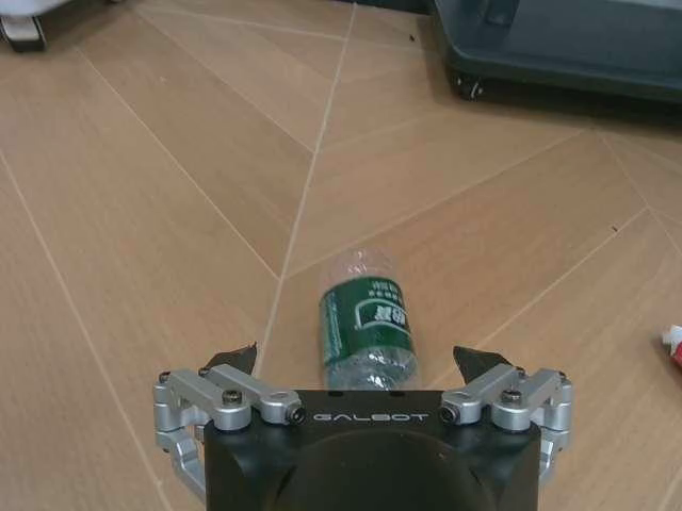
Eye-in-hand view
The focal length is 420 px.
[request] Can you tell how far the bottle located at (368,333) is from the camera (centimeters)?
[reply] About 23.3 cm.
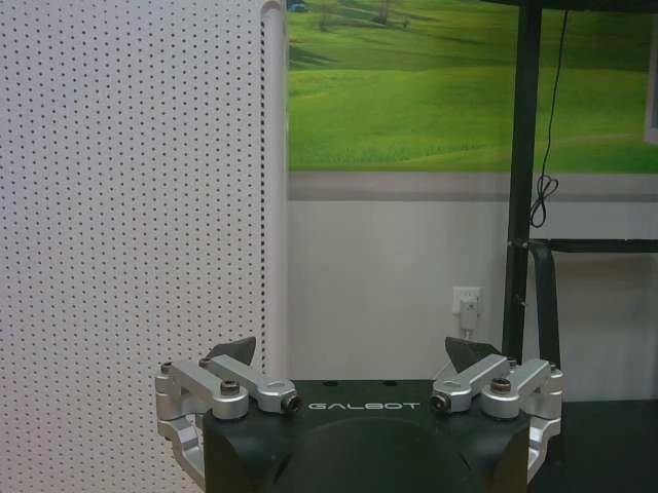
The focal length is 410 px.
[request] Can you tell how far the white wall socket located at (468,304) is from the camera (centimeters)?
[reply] About 118.9 cm.
